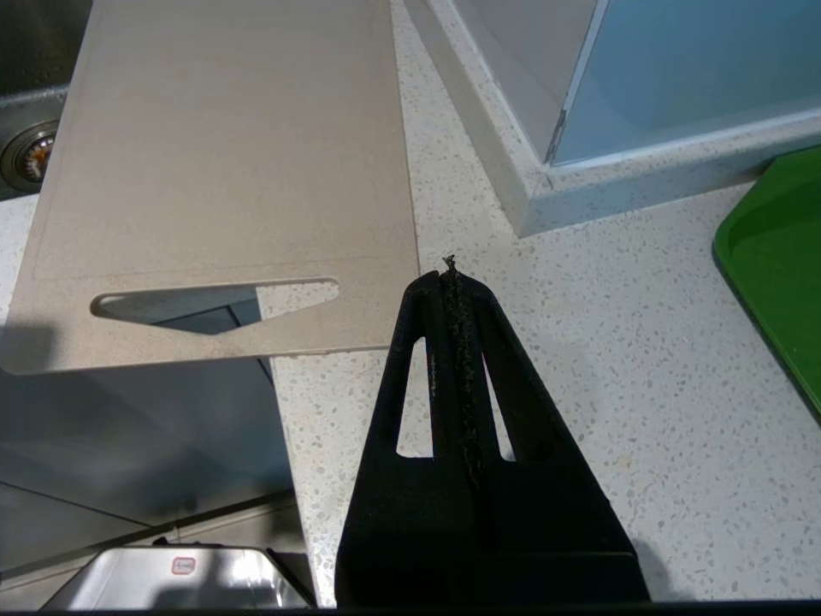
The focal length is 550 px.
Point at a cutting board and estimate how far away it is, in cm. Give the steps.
Position in the image: (221, 155)
Opposite edges: (42, 188), (406, 163)
Size in pixels = sqrt((406 - 42)^2 + (188 - 163)^2) = 365 px
True size: about 25.1 cm
Distance from the camera = focal length * true size / size in pixels = 550 * 25.1 / 365 = 37.8 cm
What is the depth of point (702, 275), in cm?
35.0
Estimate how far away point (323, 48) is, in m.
0.44
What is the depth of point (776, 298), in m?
0.34
